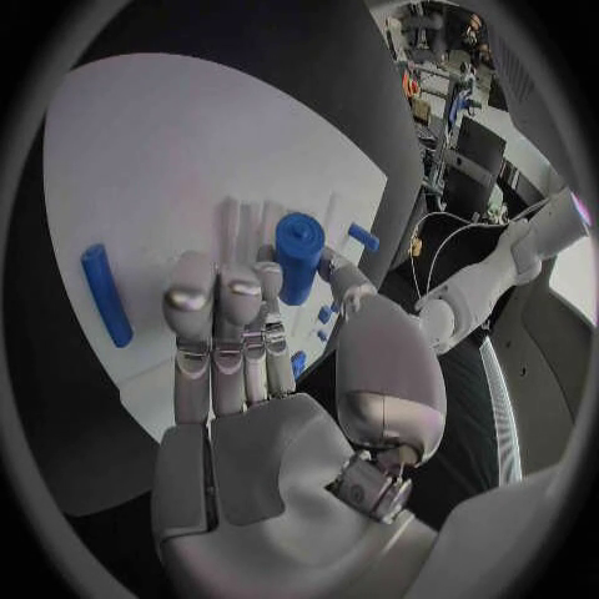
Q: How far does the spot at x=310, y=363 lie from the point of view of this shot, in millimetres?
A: 421 mm
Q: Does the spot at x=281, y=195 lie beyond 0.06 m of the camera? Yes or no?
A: Yes
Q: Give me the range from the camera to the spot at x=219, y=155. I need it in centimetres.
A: 7.8 cm
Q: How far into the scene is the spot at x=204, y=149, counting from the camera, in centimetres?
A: 7.1 cm
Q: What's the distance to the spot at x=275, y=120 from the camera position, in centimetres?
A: 8.6 cm
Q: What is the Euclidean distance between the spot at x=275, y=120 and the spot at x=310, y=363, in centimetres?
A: 40.8 cm
